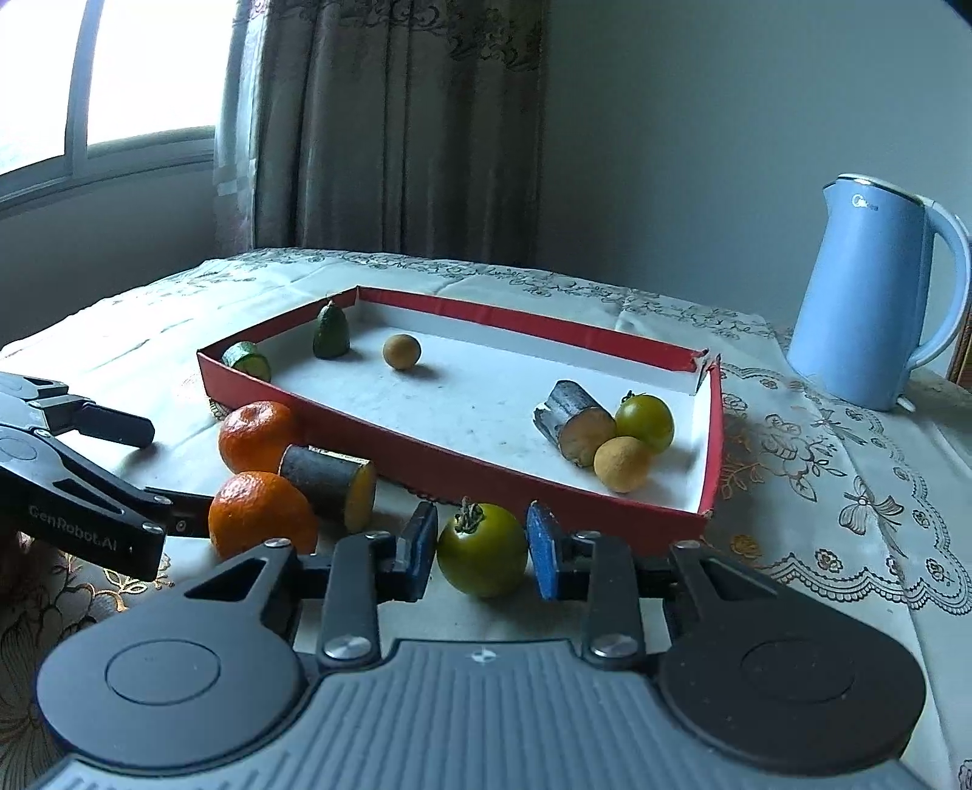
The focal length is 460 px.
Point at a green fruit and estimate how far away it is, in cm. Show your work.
Position in the image: (332, 335)
Endpoints: (331, 301), (331, 358)
Size in the image = 358 − 301 = 57 px
Physical size ≈ 4.5 cm
Depth = focal length × physical size / size in the image = 460 × 4.5 / 57 = 36.3 cm
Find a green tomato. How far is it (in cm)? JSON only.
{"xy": [480, 552], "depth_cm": 13.0}
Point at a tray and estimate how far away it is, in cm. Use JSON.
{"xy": [447, 429], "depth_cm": 26.8}
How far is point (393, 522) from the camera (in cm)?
19.8
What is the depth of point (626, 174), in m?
1.096
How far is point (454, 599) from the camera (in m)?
0.164
